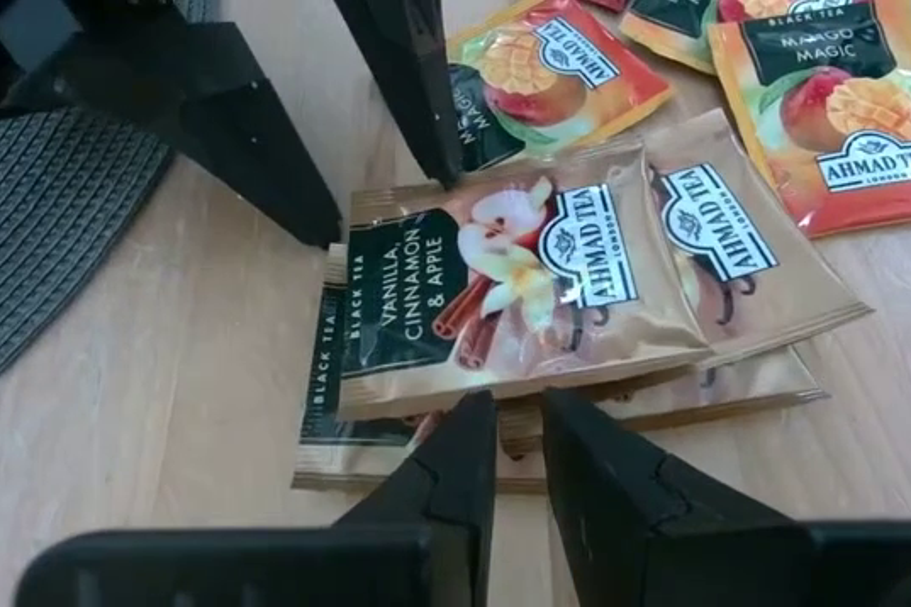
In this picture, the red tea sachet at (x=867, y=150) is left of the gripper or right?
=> right
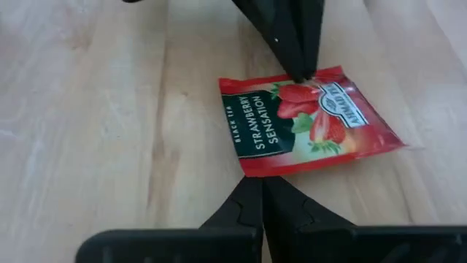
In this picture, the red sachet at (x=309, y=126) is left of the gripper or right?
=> right
